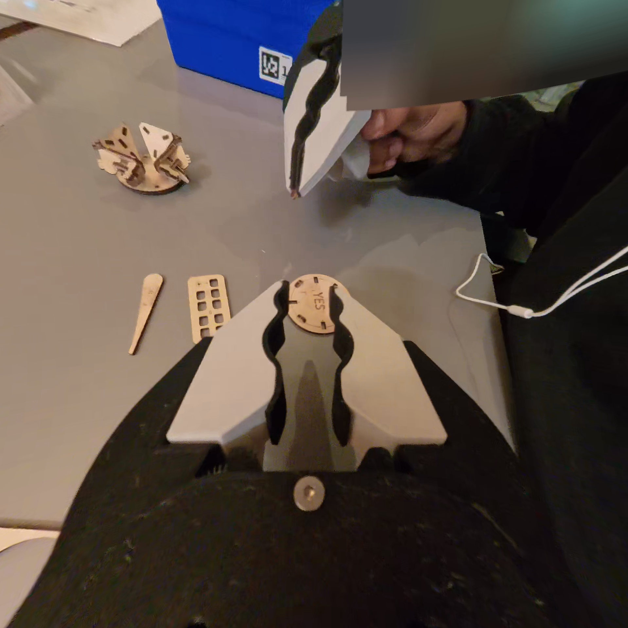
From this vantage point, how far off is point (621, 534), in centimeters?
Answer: approximately 13.2 centimeters
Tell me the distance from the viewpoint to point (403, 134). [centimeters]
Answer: approximately 21.8 centimeters
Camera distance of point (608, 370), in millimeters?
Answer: approximately 147 millimeters
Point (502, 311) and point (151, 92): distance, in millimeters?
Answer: approximately 443 millimeters
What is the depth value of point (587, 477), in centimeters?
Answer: approximately 14.5 centimeters
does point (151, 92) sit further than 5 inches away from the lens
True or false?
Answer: true
